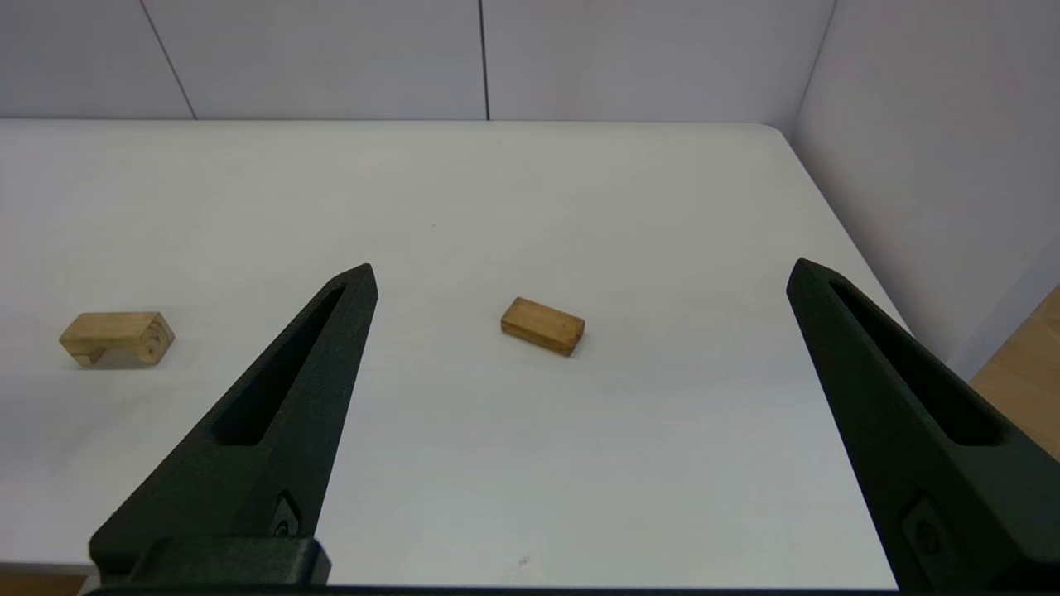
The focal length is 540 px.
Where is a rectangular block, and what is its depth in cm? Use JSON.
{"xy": [542, 326], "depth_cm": 43.5}
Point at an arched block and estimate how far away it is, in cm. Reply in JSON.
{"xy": [115, 337], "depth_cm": 40.9}
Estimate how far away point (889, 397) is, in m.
0.088
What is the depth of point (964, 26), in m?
0.461
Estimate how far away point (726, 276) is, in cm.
50.5
